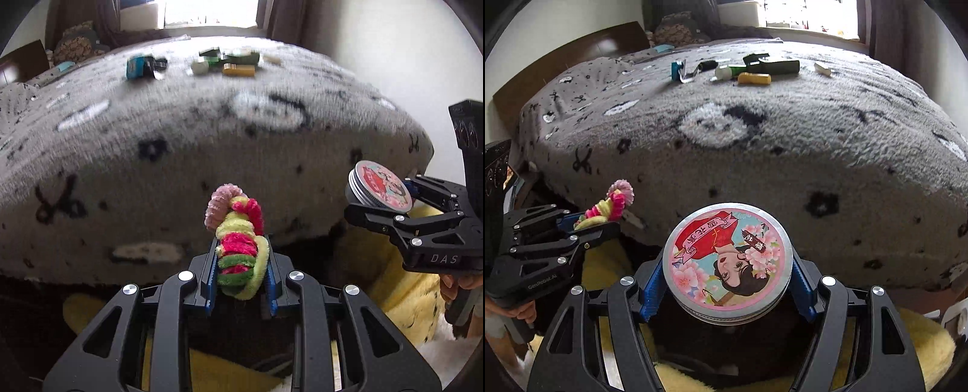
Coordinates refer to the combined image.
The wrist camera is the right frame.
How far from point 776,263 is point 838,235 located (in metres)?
0.11

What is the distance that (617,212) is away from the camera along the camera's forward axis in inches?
5.99

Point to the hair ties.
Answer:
(612,205)

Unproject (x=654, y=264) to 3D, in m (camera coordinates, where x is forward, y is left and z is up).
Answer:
(0.089, 0.038, -0.035)

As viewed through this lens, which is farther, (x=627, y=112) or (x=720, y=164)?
(x=627, y=112)

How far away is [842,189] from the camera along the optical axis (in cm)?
13.5

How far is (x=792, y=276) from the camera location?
0.285 feet

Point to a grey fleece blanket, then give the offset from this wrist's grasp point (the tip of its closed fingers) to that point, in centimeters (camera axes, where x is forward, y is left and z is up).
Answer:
(817, 145), offset (1.5, -7.9, 8.3)

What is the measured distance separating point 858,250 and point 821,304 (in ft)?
0.43

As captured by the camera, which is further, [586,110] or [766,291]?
[586,110]

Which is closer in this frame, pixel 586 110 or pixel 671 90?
pixel 671 90

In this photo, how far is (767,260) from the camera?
0.08 meters

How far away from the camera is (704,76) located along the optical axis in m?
0.33

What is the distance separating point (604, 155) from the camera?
228 millimetres

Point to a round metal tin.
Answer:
(728, 262)

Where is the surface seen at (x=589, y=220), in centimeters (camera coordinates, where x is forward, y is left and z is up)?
(13.2, 12.1, -1.9)

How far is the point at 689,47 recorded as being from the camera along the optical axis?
1.17 meters

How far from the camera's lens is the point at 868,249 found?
0.478 feet

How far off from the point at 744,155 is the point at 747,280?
0.11 m

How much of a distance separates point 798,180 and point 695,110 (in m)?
0.15

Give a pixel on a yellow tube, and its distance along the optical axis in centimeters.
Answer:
(754,78), 25.4 centimeters
